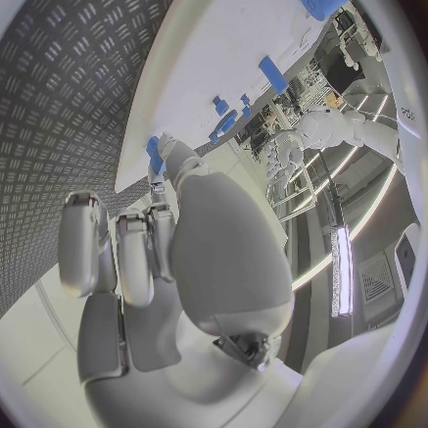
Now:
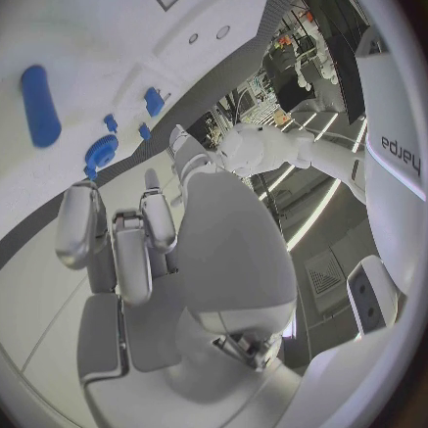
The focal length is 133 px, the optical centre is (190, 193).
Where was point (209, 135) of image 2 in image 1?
[264, 125]
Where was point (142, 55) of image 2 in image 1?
[273, 61]
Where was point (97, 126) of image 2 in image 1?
[236, 101]
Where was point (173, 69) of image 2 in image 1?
[278, 69]
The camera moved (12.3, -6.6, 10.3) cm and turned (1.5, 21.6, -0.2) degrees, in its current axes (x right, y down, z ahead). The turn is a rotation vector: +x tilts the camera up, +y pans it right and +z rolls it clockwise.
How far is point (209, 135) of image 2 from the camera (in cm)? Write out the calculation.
Match in image 1: (264, 125)
Lens distortion: too large to triangulate
Depth by eye ≈ 198.1 cm
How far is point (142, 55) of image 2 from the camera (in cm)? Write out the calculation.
Match in image 1: (273, 61)
Lens distortion: too large to triangulate
Depth by eye ≈ 10.1 cm
